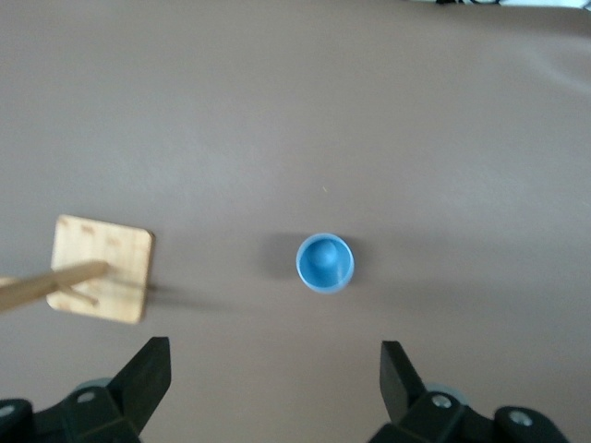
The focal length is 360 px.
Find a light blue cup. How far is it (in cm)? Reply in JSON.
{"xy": [325, 263], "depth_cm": 59.6}
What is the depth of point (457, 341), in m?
0.603
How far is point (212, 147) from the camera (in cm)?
59.6
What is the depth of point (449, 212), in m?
0.593
